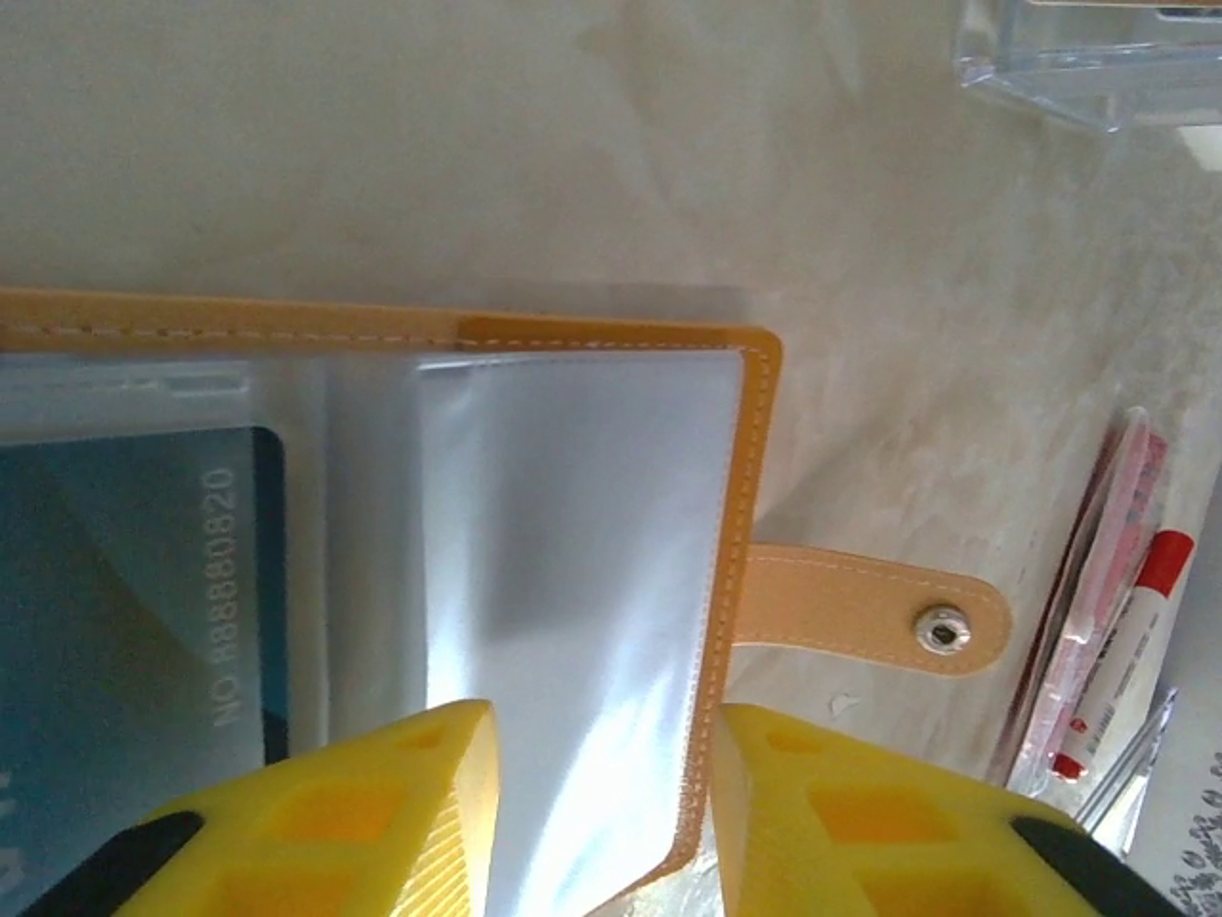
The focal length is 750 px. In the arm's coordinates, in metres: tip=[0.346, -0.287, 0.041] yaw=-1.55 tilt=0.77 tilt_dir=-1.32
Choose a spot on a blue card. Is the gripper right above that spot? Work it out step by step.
Blue card: pixel (134, 612)
Spot straight below the gripper: (533, 690)
Gap right in the picture ≈ -0.044 m
Gap up in the picture ≈ 0.028 m
Picture right, in the arm's axes = (cos(yaw), sin(yaw)) = (cos(-1.55), sin(-1.55)) = (0.021, -1.000)
Picture up, in the arm's axes = (-sin(yaw), cos(yaw)) = (1.000, 0.021)
Move = gap right × picture right + gap up × picture up = -0.044 × (0.021, -1.000) + 0.028 × (1.000, 0.021) = (0.027, 0.045) m
Target = tip + move = (0.346, -0.287) + (0.027, 0.045) = (0.373, -0.242) m
Length of the move = √(0.027² + 0.045²) = 0.052 m
Lined up (within 0.02 m)? 0.052 ≥ 0.02, so no
